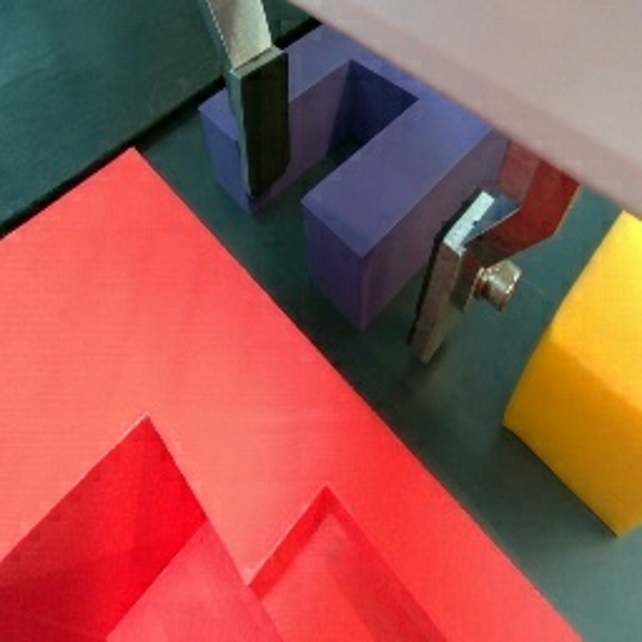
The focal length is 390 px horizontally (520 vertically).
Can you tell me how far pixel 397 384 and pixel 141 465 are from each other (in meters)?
0.08

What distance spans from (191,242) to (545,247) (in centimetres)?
13.8

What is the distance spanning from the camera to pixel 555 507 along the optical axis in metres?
0.11

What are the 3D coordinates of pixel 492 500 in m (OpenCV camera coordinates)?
(0.052, 0.039, 0.114)

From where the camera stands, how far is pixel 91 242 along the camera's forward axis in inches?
3.85

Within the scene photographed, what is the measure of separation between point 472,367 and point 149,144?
185mm

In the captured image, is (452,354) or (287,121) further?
(287,121)

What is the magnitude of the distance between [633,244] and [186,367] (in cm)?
11.7

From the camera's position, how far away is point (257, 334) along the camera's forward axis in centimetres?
8.1

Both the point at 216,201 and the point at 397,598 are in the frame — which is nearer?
the point at 397,598

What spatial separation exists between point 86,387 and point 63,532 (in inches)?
0.81

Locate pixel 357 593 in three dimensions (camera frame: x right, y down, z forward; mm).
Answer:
(7, 34, 65)

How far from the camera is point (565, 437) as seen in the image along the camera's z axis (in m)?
0.10

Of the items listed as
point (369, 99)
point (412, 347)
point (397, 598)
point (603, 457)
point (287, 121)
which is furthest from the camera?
point (287, 121)

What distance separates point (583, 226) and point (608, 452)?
0.301 ft

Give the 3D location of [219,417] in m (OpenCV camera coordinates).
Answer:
(-0.017, 0.013, 0.073)

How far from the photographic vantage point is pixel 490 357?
13.6cm

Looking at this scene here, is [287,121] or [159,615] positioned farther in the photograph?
[287,121]

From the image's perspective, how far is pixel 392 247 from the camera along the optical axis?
13.2 centimetres

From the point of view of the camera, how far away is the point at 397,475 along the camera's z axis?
65 millimetres

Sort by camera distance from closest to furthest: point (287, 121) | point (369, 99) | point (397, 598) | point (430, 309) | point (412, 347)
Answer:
point (397, 598), point (412, 347), point (430, 309), point (369, 99), point (287, 121)

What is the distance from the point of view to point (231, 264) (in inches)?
3.55

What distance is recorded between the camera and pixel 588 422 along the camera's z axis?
0.10 metres
